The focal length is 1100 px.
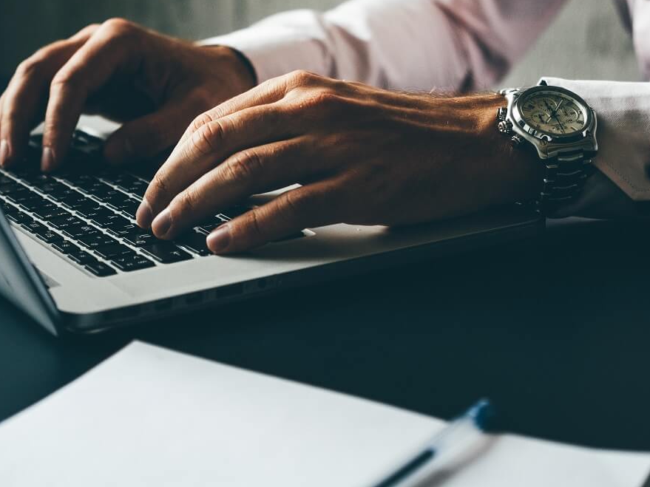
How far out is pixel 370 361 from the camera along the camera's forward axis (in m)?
0.55

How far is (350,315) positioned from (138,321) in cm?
11

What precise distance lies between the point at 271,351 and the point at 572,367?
0.49 ft

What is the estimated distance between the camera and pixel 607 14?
2333mm

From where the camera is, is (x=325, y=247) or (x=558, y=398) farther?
(x=325, y=247)

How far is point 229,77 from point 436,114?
0.33 m

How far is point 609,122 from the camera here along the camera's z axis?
29.6 inches

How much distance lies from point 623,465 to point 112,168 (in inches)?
21.7

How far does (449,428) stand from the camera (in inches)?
17.8

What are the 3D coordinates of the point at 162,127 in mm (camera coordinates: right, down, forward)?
(-134, -96, 901)

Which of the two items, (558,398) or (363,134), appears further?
(363,134)

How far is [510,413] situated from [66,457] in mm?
192

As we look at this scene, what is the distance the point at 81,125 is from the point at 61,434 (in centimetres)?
62

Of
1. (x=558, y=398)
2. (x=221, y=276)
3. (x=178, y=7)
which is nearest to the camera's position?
(x=558, y=398)

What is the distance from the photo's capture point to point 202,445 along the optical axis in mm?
455

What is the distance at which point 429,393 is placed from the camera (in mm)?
514

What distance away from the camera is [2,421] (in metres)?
0.49

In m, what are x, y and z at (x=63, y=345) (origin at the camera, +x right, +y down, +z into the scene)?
(-0.13, 0.05, 0.57)

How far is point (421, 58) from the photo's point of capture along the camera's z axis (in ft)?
4.45

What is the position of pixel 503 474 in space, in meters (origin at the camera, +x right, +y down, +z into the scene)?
(0.07, 0.09, 0.43)

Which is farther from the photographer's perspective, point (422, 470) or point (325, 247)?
point (325, 247)

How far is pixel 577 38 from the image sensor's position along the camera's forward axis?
2392mm

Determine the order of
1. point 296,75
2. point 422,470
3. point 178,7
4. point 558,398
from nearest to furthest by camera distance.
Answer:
point 422,470 < point 558,398 < point 296,75 < point 178,7
